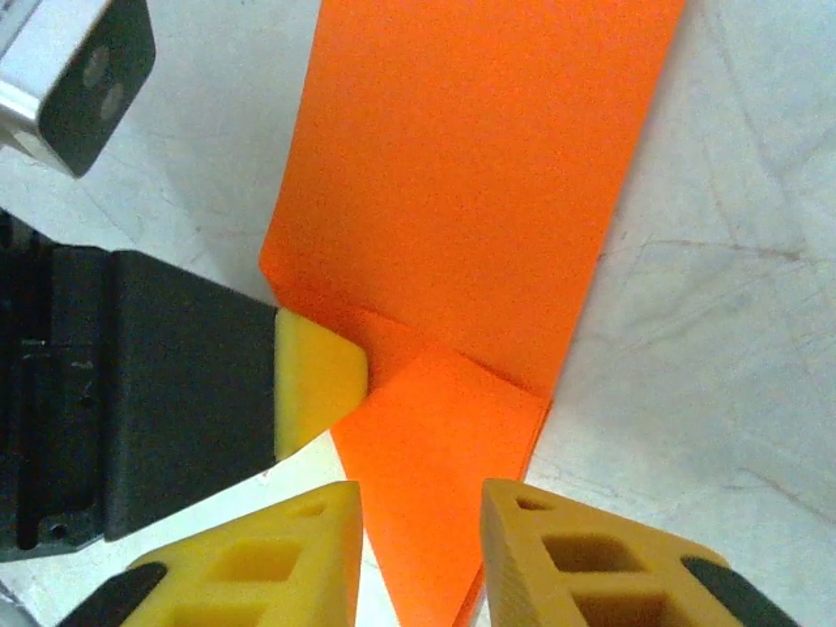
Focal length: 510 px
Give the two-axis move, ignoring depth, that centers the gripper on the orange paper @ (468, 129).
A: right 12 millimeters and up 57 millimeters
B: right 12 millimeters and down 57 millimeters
A
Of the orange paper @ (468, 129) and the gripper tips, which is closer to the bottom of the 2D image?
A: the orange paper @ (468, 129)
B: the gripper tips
B
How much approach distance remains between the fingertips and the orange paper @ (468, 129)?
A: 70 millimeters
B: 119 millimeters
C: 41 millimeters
A
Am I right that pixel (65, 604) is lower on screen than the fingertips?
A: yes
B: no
A
